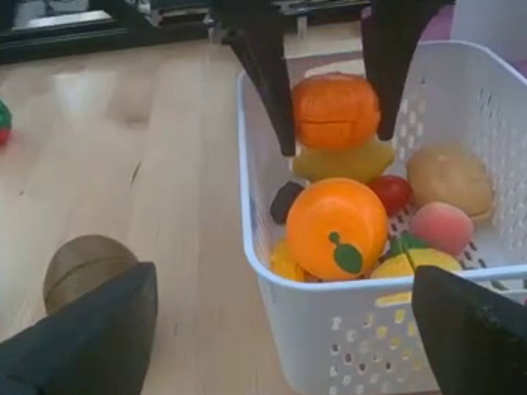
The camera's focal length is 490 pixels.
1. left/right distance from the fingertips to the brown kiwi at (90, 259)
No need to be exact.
Left: 9 cm.
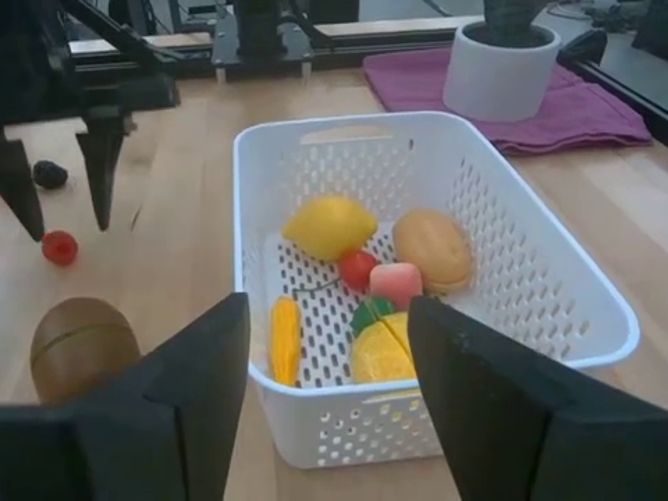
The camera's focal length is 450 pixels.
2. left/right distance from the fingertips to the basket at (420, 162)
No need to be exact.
Right: 8 cm.
